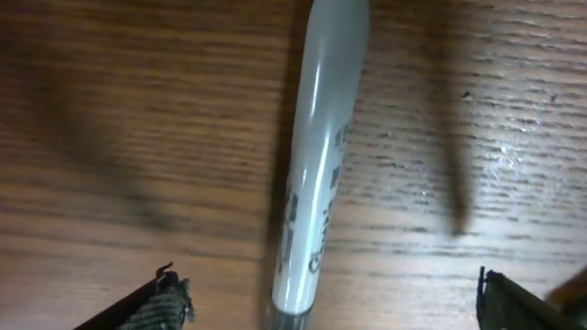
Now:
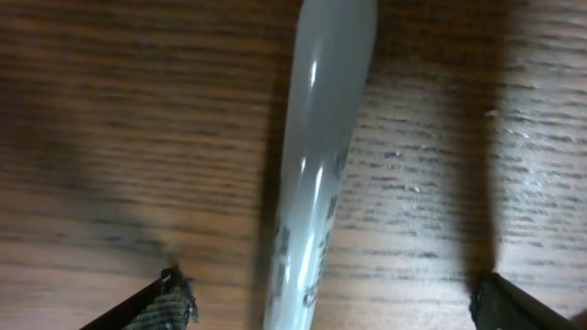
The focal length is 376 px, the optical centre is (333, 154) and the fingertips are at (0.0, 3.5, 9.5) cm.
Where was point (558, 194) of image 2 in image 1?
[529, 171]
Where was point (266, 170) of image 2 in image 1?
[278, 149]
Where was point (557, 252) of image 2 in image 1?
[532, 226]
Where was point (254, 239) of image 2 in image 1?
[265, 214]
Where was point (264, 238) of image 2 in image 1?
[274, 213]
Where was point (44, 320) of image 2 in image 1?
[74, 295]
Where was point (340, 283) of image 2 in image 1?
[341, 257]
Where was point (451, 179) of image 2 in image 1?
[436, 157]
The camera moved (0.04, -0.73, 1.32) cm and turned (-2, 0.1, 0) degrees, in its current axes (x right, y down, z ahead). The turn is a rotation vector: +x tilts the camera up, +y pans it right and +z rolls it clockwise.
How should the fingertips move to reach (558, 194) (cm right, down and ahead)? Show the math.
In image 1: (529, 171)
Lens distortion: small
Without the rotation = (529, 171) rotated by (2, -0.1, 0) degrees = (528, 158)
Shift in y = 158 − 194 = -36 px
Pixels from centre = 158 − 154 = 4 px
Depth = (focal length × move down − pixels from centre × move ahead) ÷ shift = (376 × (-0.73) − 4 × 1.32) ÷ (-36) = (-274.48 − 5.28) ÷ (-36) = -279.76 ÷ (-36) = 7.8 cm
Right of the camera = (x − centre x) × depth ÷ focal length = (558 − 333) × 7.8 ÷ 376 = 4.7 cm
Down from the camera = (y − centre y) × depth ÷ focal length = (194 − 154) × 7.8 ÷ 376 = 0.8 cm
Offset = (right, down, depth) − fingertips = (4.7, 0.8, 7.8) − (0.0, 3.5, 9.5) = (4.7, -2.7, -1.7) cm
Between the fingers? no
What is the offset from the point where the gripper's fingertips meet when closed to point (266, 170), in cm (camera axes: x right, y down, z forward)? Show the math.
In image 1: (278, 149)
Lens distortion: small
Without the rotation = (278, 149) rotated by (2, -0.1, 0) degrees = (277, 136)
Shift in y = 136 − 170 = -34 px
Pixels from centre = 136 − 154 = -18 px
Depth = (focal length × move down − pixels from centre × move ahead) ÷ shift = (376 × (-0.73) − (-18) × 1.32) ÷ (-34) = (-274.48 − (-23.76)) ÷ (-34) = -250.72 ÷ (-34) = 7.4 cm
Right of the camera = (x − centre x) × depth ÷ focal length = (266 − 333) × 7.4 ÷ 376 = -1.3 cm
Down from the camera = (y − centre y) × depth ÷ focal length = (170 − 154) × 7.4 ÷ 376 = 0.3 cm
Offset = (right, down, depth) − fingertips = (-1.3, 0.3, 7.4) − (0.0, 3.5, 9.5) = (-1.3, -3.2, -2.1) cm
Between the fingers? no
